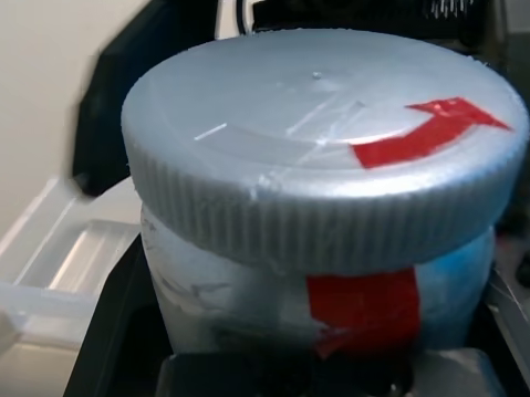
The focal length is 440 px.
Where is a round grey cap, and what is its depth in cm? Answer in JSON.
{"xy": [341, 152], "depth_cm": 5.6}
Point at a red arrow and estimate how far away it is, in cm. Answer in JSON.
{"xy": [454, 117], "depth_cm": 6.2}
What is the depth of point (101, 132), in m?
0.10
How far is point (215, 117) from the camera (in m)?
0.06
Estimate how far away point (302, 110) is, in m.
0.06
